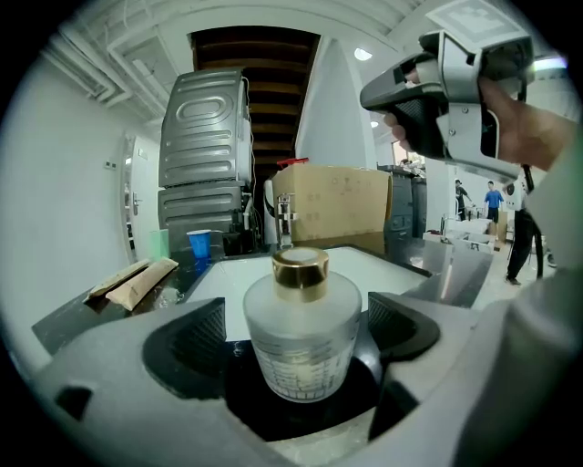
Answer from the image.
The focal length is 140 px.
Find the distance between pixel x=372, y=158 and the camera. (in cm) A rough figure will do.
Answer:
79 centimeters, roughly.
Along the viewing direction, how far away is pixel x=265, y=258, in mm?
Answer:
Its depth is about 394 millimeters.
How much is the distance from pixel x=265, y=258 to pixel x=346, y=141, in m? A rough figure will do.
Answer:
Around 1.07 meters.
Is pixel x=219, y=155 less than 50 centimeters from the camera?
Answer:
nope
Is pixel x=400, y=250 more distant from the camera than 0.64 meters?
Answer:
nope
